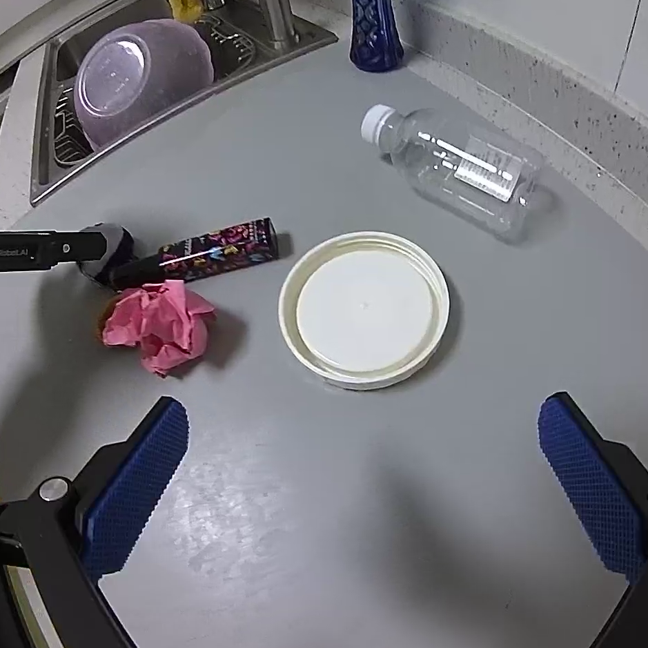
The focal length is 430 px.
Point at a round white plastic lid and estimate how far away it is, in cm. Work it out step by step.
Location: (366, 299)
Opposite edges: (318, 374), (410, 242)
Apparent size = √((410 - 318)² + (374 - 242)²) = 161 px
Physical size ≈ 9.5 cm
Distance = focal length × physical size / apparent size = 430 × 9.5 / 161 = 25.4 cm
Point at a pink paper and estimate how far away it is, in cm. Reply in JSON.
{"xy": [162, 318], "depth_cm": 21.1}
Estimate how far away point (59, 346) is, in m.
0.258
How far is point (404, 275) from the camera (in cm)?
24.8
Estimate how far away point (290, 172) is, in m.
0.323
